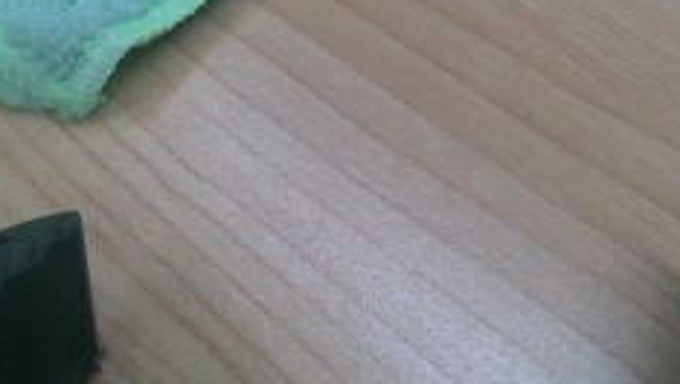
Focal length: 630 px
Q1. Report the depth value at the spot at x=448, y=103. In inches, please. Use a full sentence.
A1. The camera is separated from the spot at x=448, y=103 by 5 in.

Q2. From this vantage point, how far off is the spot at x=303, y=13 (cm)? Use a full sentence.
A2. The z-distance from the camera to the spot at x=303, y=13 is 13 cm.

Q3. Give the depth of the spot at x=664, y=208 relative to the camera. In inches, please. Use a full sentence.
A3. From the viewpoint of this photo, the spot at x=664, y=208 is 4 in away.

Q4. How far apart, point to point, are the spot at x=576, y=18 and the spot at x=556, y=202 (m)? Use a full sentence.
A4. Between the spot at x=576, y=18 and the spot at x=556, y=202, the distance is 0.04 m.

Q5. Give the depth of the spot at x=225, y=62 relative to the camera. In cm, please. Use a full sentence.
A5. In camera coordinates, the spot at x=225, y=62 has a depth of 12 cm.

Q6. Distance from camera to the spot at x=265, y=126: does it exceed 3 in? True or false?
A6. true

